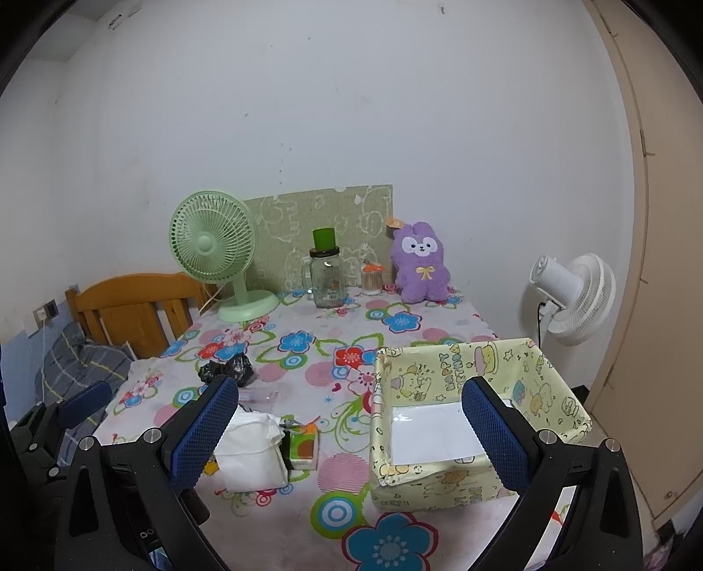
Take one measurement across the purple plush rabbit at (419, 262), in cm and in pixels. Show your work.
Actual size ≈ 12.0 cm
Edges: (396, 267), (443, 259)
Apparent size = √((443 - 396)² + (267 - 259)²) = 48 px
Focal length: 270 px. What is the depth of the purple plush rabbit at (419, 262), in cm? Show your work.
Depth = focal length × actual size / apparent size = 270 × 12.0 / 48 = 67.5 cm
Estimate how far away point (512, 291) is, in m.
0.79
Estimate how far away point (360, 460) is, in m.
0.27
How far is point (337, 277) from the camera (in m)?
0.64
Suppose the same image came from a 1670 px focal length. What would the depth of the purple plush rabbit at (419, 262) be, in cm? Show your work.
Depth = focal length × actual size / apparent size = 1670 × 12.0 / 48 = 417.5 cm
